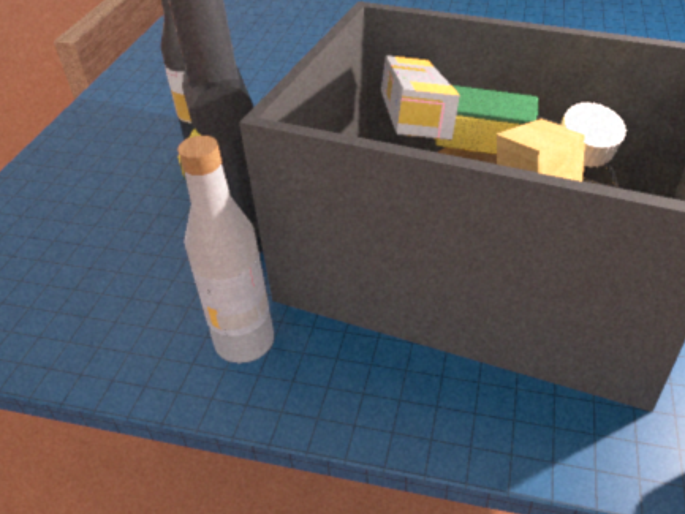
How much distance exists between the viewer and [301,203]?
592 mm

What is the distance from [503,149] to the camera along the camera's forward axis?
57.1 cm

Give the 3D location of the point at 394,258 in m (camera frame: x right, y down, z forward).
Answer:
(0.046, 0.001, 0.590)

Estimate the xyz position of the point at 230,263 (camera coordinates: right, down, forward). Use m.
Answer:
(-0.095, 0.005, 0.563)

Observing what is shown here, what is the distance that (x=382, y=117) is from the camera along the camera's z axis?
80.2cm

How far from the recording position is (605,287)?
51.5 centimetres

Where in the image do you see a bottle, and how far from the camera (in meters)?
(223, 258), 0.557 meters

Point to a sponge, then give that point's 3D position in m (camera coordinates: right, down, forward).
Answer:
(488, 117), at (0.134, -0.128, 0.608)

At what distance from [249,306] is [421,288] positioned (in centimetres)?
15.7

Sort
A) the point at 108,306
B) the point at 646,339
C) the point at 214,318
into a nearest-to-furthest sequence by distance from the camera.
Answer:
1. the point at 646,339
2. the point at 214,318
3. the point at 108,306

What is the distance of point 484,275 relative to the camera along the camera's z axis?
560 millimetres

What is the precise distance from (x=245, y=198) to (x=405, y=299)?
0.720ft

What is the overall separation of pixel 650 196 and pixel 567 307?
0.407 feet

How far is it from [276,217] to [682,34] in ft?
2.831

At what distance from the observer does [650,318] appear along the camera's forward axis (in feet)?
1.698

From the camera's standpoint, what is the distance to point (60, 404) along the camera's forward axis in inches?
24.75

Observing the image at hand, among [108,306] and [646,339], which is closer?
[646,339]

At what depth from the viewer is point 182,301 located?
0.716 meters

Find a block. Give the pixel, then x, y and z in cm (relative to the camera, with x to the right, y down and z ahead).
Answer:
[543, 149], at (16.2, -8.7, 53.4)
